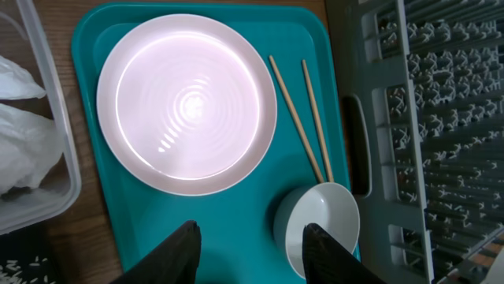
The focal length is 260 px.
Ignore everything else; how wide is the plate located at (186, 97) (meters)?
0.185 m
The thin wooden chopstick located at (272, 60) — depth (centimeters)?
32.8 cm
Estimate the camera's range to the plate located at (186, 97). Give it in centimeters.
27.6 cm
